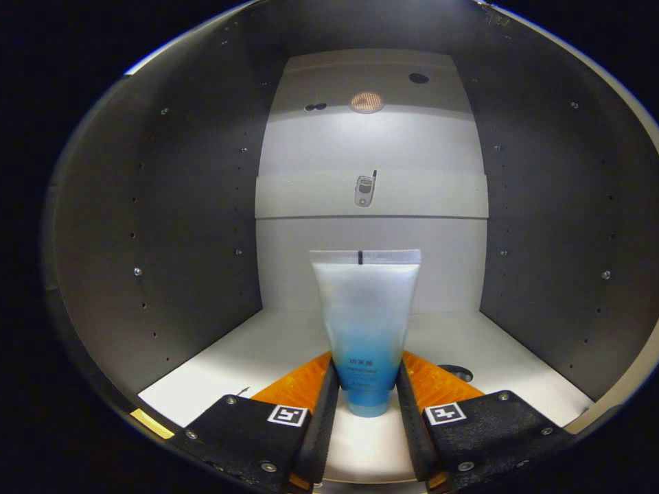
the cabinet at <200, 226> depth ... 0.217 metres
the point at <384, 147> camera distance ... 0.292 metres
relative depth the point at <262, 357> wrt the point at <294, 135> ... -0.127 metres
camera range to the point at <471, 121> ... 0.259 metres
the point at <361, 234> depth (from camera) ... 0.302 metres
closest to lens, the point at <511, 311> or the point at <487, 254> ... the point at <511, 311>
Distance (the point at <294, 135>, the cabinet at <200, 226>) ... 0.220 metres
